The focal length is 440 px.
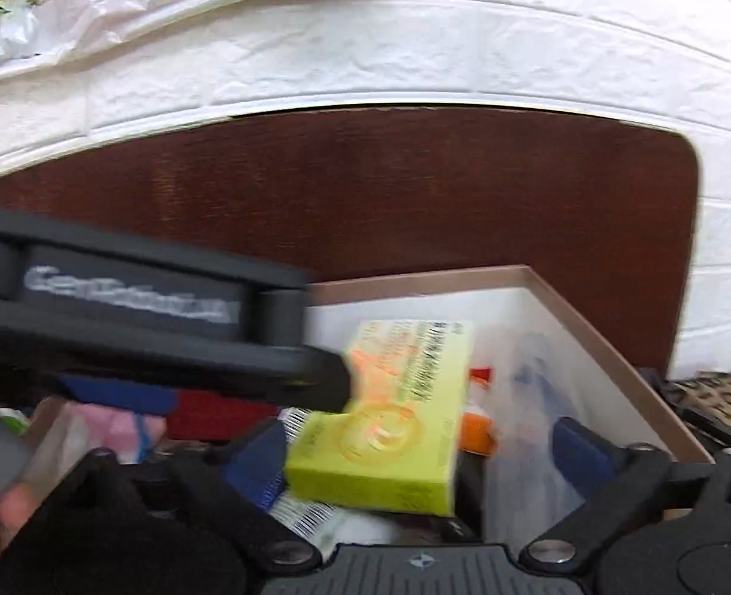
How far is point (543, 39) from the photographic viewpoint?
11.17 inches

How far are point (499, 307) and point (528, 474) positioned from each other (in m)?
0.159

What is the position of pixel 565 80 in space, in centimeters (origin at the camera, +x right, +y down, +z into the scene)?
(15.1, -17.3, 29.7)

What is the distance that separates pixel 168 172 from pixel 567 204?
0.901 feet

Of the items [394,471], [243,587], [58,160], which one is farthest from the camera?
[58,160]

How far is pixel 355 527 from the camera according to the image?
16.0 centimetres

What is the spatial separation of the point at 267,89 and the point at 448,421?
0.814 feet

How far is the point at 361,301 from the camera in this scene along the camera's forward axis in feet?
0.968

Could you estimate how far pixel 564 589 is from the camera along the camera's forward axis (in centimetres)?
4.5

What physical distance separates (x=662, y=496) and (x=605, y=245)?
0.905ft

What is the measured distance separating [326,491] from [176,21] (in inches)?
12.36

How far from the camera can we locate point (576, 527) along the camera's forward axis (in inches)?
2.31

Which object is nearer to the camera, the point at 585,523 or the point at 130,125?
the point at 585,523

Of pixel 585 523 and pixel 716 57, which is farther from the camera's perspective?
pixel 716 57

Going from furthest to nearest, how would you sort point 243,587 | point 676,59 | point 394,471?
point 676,59 → point 394,471 → point 243,587

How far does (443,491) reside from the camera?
0.475ft

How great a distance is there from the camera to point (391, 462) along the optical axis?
15.6cm

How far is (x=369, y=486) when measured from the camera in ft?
0.505

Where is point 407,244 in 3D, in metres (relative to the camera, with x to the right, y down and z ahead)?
(0.028, -0.035, 0.295)

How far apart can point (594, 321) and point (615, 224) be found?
0.079 m

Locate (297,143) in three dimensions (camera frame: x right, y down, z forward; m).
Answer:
(-0.044, -0.097, 0.269)

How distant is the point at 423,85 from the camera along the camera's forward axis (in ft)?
0.962

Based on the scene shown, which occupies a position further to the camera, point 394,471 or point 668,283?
point 668,283
